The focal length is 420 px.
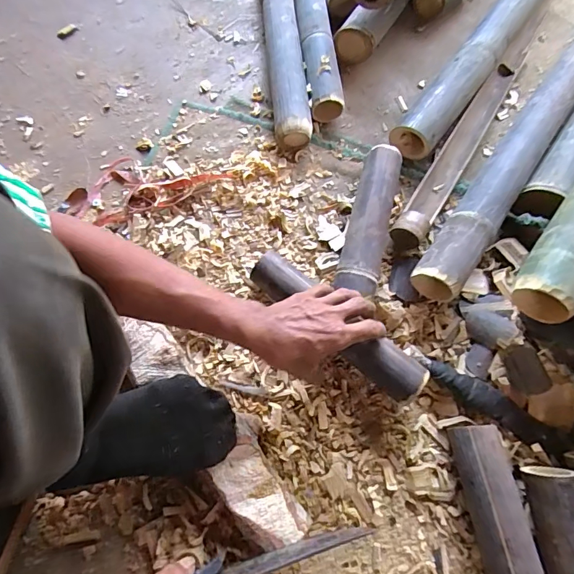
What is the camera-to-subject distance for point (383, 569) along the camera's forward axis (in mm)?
561

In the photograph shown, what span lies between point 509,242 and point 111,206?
0.632 meters

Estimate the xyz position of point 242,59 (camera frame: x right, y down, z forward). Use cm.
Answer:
(-8.9, -45.5, 79.4)

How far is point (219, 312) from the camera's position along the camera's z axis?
0.449 m

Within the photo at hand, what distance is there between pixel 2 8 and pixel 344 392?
1.038m

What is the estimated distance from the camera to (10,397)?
0.144m

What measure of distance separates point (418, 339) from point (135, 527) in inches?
17.43

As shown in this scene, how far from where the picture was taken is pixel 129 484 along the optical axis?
538 mm

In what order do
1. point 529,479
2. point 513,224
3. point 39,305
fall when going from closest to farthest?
1. point 39,305
2. point 529,479
3. point 513,224

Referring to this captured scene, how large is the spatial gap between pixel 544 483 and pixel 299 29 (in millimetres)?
789

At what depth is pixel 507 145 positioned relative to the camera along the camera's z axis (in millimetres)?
707

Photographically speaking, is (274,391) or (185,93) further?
(185,93)

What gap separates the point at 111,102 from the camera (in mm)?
726

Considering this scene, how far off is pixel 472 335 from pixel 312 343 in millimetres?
281

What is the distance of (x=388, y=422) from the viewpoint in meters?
0.612

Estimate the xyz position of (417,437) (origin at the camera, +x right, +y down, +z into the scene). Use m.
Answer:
(0.165, 0.192, 0.609)

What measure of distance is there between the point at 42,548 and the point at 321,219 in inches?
22.59

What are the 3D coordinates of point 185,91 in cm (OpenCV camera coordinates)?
(-19.4, -37.4, 75.4)

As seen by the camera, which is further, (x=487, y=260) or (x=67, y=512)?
(x=487, y=260)

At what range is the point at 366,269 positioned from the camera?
609mm

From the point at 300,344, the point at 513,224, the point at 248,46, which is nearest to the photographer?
the point at 300,344

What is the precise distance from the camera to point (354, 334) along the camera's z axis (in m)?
0.514

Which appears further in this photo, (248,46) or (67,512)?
(248,46)
